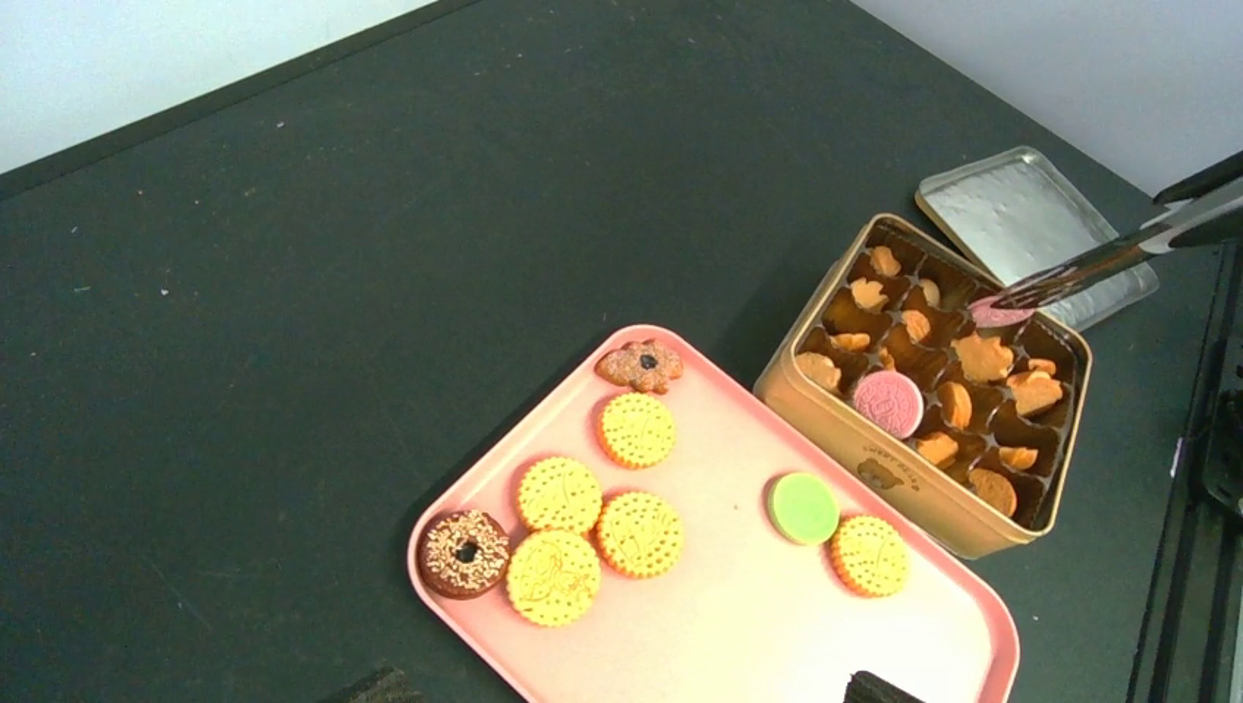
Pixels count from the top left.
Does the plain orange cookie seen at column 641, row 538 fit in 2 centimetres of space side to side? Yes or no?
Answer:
no
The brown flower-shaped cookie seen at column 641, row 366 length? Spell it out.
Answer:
five centimetres
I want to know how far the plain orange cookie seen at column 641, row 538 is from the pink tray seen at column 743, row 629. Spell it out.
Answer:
seven centimetres
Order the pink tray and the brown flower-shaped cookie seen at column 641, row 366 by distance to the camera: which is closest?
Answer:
the pink tray
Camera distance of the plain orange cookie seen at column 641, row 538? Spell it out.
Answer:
thirty-five centimetres
